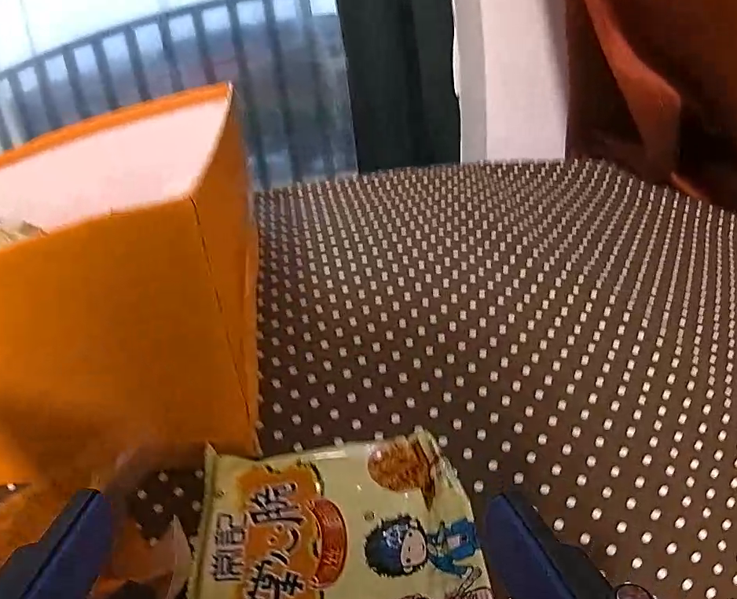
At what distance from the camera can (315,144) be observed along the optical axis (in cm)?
203.2

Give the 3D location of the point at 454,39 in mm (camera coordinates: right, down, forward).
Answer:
(108, -304, 504)

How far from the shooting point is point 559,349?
0.792ft

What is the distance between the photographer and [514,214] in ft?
1.213

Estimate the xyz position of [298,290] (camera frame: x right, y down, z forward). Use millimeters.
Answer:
(-43, -6, 299)

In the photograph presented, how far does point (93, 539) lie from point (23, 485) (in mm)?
141

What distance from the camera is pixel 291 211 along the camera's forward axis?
1.308 feet

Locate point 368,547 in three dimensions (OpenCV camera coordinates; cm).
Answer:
(0.2, 7.4, 13.3)

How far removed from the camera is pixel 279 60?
5.830 ft

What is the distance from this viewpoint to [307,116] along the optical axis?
194.8cm

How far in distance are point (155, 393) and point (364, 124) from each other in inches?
20.71

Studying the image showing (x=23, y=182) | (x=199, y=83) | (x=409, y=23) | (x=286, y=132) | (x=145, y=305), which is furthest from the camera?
(x=286, y=132)

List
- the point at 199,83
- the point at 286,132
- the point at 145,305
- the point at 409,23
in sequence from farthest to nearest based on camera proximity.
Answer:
the point at 286,132 → the point at 199,83 → the point at 409,23 → the point at 145,305

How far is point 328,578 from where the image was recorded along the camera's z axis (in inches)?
4.92

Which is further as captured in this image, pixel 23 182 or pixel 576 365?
pixel 23 182

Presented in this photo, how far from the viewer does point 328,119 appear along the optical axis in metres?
1.973

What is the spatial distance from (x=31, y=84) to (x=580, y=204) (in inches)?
84.36

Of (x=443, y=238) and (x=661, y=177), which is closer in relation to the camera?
(x=443, y=238)

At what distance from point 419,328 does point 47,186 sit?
30.6cm

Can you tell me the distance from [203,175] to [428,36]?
1.517 ft

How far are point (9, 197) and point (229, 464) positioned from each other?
32.2 centimetres

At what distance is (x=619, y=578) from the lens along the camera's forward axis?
0.458ft

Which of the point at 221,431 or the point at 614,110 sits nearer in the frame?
the point at 221,431
